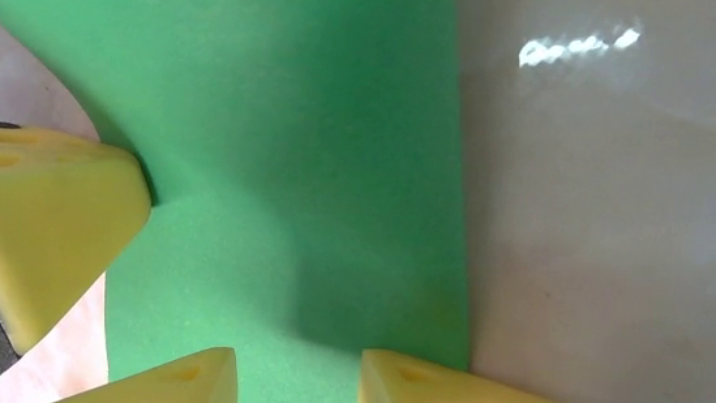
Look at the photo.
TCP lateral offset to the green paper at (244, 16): left 0.01 m
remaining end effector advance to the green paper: 0.02 m
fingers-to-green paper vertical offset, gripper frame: up 0.06 m
